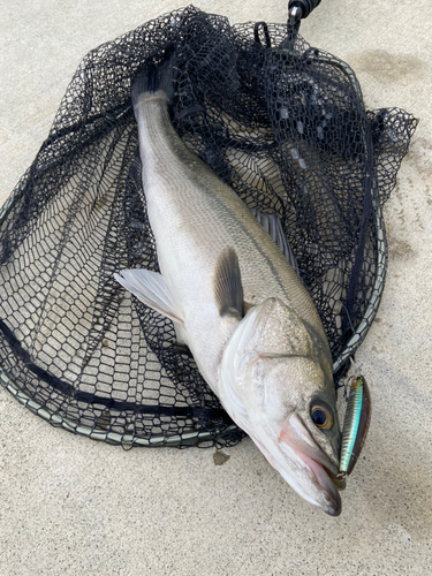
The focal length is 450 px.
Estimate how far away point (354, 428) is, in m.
0.457
